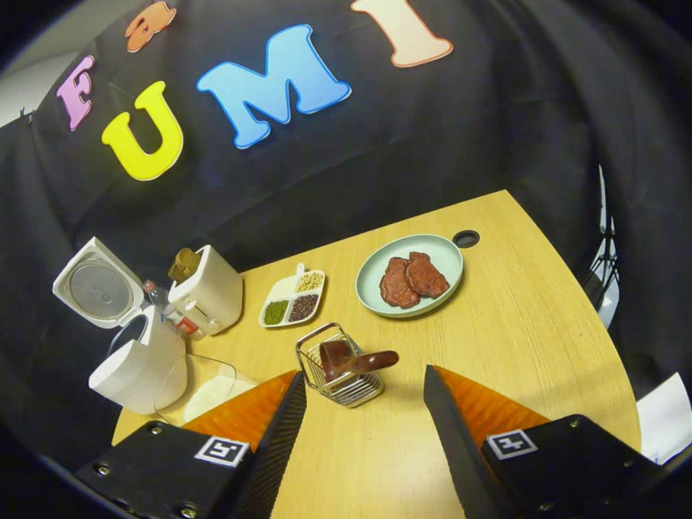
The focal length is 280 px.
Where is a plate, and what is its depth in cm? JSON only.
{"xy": [430, 244], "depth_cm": 53.1}
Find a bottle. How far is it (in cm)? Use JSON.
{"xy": [175, 319], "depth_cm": 59.6}
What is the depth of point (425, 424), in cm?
29.0
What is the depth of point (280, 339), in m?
0.538
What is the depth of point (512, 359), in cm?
30.5
